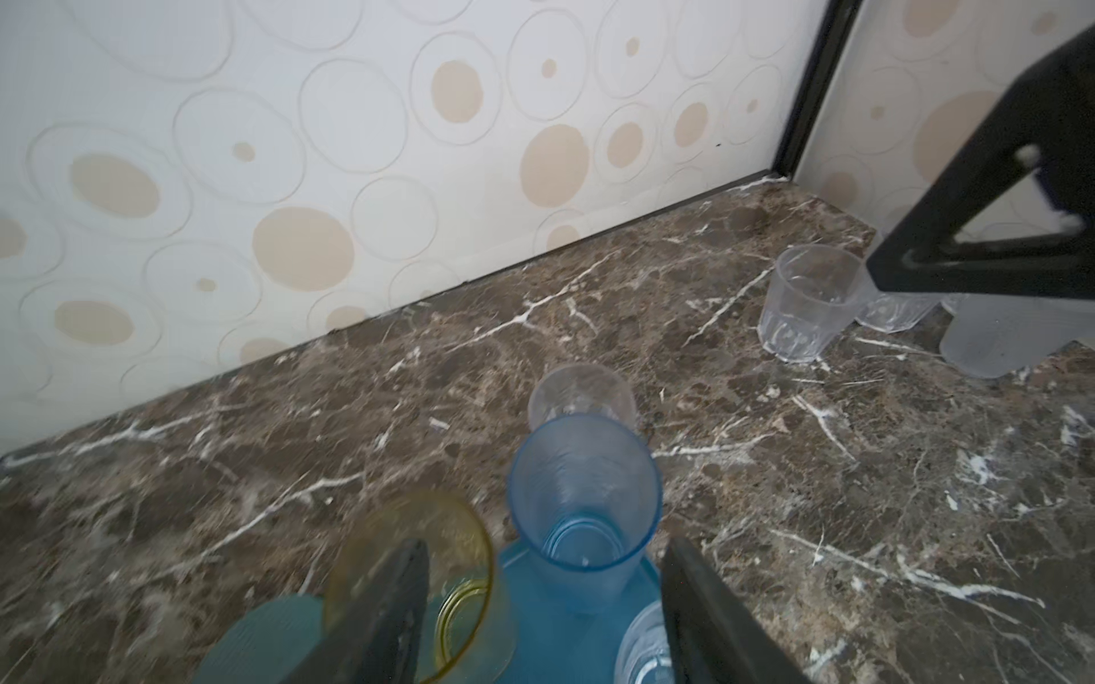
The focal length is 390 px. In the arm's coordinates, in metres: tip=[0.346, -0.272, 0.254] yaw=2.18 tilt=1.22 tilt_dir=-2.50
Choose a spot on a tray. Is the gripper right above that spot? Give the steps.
Tray: at (568, 644)
Spot straight below the gripper: (570, 671)
Gap right in the picture ≈ -0.001 m
Gap up in the picture ≈ 0.013 m
Picture right, in the arm's axes = (cos(yaw), sin(yaw)) = (cos(2.18), sin(2.18)) = (-0.572, 0.820)
Picture up, in the arm's axes = (-sin(yaw), cos(yaw)) = (-0.820, -0.572)
Move = gap right × picture right + gap up × picture up = -0.001 × (-0.572, 0.820) + 0.013 × (-0.820, -0.572) = (-0.010, -0.008) m
Goal = tip + move = (0.346, -0.272) + (-0.010, -0.008) = (0.336, -0.280) m
Distance to move = √((-0.010)² + (-0.008)²) = 0.013 m
Lined up (within 0.02 m)? 0.013 < 0.02, so yes
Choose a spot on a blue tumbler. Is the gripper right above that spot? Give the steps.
Blue tumbler: at (560, 459)
Spot straight below the gripper: (570, 671)
Gap right in the picture ≈ 0.002 m
Gap up in the picture ≈ 0.090 m
Picture right, in the arm's axes = (cos(yaw), sin(yaw)) = (cos(2.18), sin(2.18)) = (-0.572, 0.820)
Picture up, in the arm's axes = (-sin(yaw), cos(yaw)) = (-0.820, -0.572)
Move = gap right × picture right + gap up × picture up = 0.002 × (-0.572, 0.820) + 0.090 × (-0.820, -0.572) = (-0.075, -0.050) m
Goal = tip + move = (0.346, -0.272) + (-0.075, -0.050) = (0.271, -0.322) m
Distance to move = √((-0.075)² + (-0.050)²) = 0.090 m
Lined up (within 0.02 m)? 0.090 ≥ 0.02, so no
